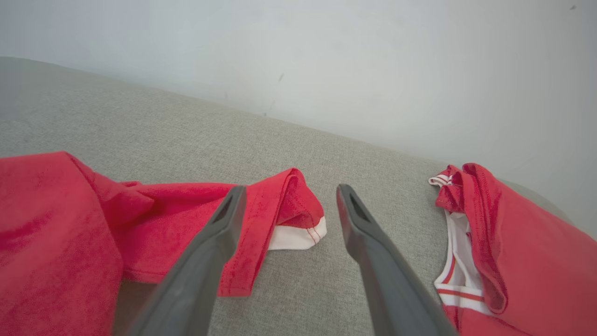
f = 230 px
### Is there a red garment in view?
Yes

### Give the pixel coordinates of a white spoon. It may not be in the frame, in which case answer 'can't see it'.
can't see it

### What's the z-distance of the point at column 94, row 114 from the camera? Measure in cm. Digits only.
27.2

### What's the 3D distance the point at column 338, row 66 to the point at column 119, row 66? Measure in cm. Digits only.
48.4

